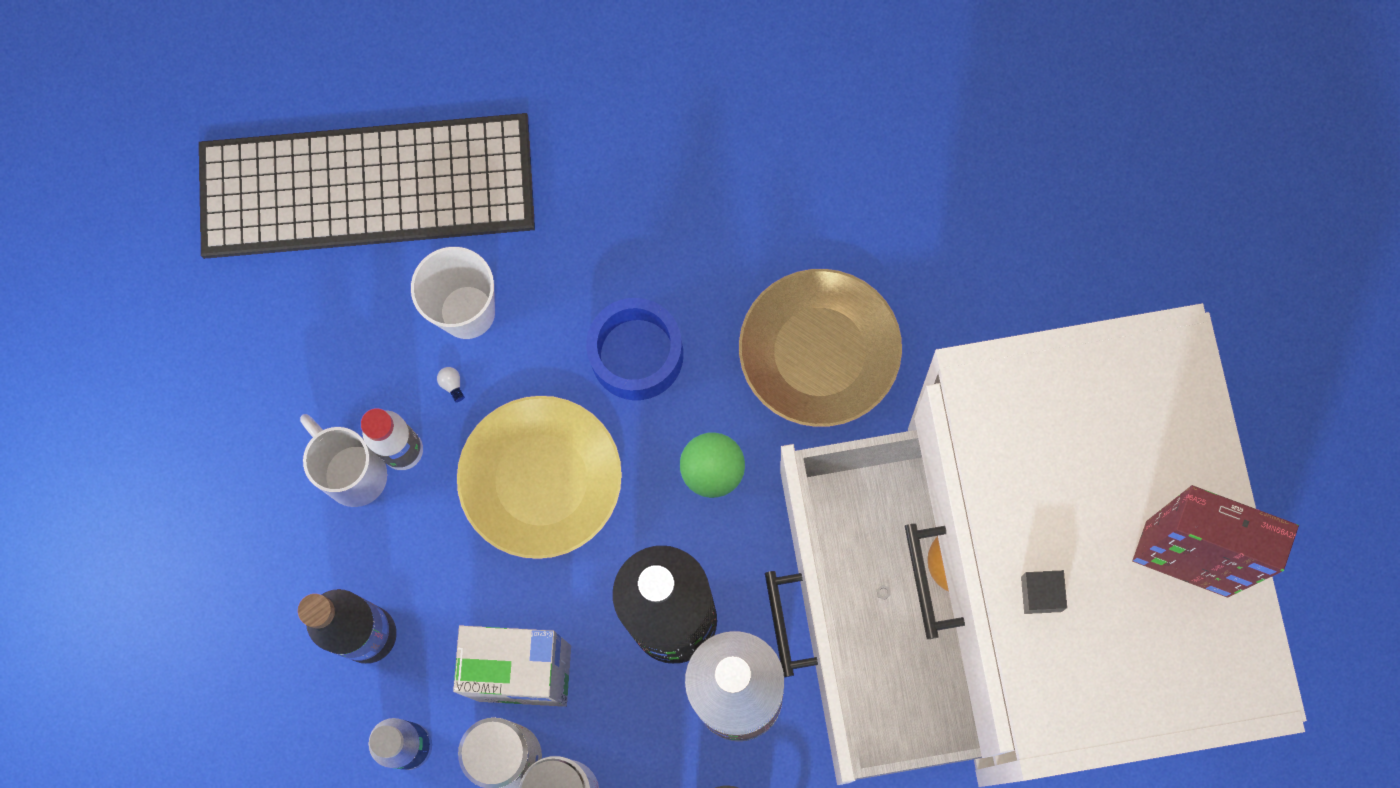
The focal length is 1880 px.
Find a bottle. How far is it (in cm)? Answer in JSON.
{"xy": [735, 685], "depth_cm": 159.0}
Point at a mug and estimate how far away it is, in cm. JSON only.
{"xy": [343, 465], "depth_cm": 195.8}
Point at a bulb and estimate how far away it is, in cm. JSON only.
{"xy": [450, 382], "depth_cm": 195.6}
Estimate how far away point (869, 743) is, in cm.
186.1
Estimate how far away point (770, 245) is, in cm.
199.8
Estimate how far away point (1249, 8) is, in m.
2.04
